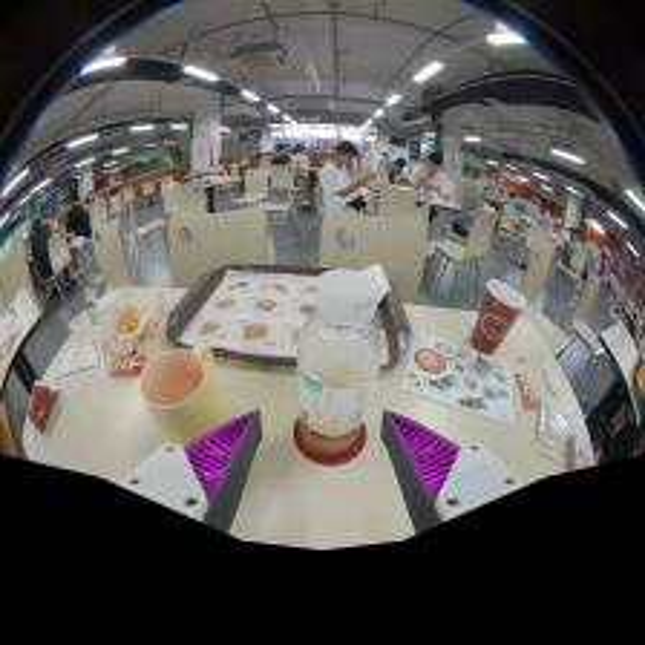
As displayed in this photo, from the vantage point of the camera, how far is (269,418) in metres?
0.300

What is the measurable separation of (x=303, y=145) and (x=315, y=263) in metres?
6.052

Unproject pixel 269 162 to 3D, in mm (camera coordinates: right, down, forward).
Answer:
(-1030, -3051, 4055)

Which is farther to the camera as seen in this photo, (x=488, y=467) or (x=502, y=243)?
(x=502, y=243)

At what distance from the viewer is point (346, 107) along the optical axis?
17.481 feet

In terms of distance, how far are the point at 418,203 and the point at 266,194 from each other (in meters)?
2.380

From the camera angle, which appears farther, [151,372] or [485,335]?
[485,335]

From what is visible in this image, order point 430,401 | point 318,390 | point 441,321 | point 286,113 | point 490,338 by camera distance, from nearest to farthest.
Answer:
point 318,390, point 430,401, point 490,338, point 441,321, point 286,113

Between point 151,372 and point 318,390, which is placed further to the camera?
point 151,372

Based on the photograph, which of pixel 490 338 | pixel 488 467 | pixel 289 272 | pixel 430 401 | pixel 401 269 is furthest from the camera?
pixel 401 269

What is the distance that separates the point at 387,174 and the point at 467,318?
13.498ft

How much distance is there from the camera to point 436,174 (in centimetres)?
218.0

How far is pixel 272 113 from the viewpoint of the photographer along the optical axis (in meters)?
5.498

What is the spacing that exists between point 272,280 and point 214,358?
0.246m

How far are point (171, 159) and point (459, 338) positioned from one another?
8129 mm

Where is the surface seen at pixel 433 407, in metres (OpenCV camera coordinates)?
(0.159, 0.123, 0.324)

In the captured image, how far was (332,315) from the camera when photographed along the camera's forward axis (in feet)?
0.513

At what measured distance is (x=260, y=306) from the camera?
0.477 metres

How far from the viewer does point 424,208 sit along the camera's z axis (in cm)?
146.9

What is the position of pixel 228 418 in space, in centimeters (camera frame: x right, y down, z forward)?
(-11.8, 12.2, 28.4)

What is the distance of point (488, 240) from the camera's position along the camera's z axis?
65.17 inches

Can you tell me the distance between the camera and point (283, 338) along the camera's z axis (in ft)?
1.352

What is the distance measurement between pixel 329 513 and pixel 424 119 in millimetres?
8518
